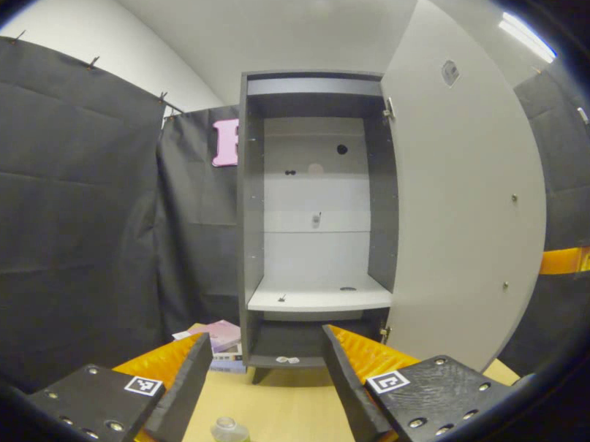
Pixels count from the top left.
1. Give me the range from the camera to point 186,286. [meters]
Roughly 1.12 meters
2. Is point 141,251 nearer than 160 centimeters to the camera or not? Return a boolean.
True
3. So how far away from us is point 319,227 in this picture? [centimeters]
Roughly 83 centimeters
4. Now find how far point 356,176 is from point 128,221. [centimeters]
Roughly 109 centimeters
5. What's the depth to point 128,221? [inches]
Roughly 38 inches
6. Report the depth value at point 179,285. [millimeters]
Roughly 1120 millimeters
